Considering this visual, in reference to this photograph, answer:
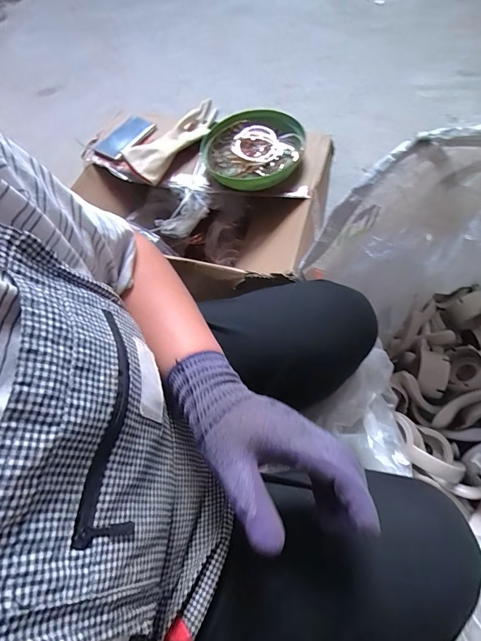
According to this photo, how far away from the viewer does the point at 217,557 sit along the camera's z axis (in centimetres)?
31.7

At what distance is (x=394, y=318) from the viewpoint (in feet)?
2.074

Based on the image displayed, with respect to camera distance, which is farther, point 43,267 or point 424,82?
point 424,82

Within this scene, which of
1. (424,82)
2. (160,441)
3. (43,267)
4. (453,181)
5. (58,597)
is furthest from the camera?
(424,82)

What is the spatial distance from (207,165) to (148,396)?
2.151 feet

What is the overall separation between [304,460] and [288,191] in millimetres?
625

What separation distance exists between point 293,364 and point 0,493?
16.40 inches

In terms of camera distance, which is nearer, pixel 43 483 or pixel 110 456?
pixel 43 483

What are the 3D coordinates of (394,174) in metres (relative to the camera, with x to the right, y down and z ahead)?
(0.222, -0.210, 0.517)

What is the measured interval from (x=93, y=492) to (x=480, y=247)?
1.742ft

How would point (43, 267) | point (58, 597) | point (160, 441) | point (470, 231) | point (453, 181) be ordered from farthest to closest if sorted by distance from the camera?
point (453, 181) > point (470, 231) > point (160, 441) > point (43, 267) > point (58, 597)

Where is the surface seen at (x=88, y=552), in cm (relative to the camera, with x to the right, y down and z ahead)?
(-8.7, 13.2, 20.5)

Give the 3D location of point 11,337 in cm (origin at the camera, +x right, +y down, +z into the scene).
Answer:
(-13.3, 1.0, 21.0)

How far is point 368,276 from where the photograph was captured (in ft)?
1.939

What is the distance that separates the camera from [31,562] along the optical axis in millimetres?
179

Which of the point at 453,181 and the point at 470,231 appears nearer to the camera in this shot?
the point at 470,231

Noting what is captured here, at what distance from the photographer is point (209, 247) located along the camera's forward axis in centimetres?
93.4

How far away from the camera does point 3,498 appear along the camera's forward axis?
0.171 m

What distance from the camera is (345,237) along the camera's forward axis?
648 mm

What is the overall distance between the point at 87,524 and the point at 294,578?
18.4cm

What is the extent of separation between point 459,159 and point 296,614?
63.0 centimetres

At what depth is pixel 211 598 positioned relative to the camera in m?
0.305

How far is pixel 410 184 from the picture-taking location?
1.976 feet
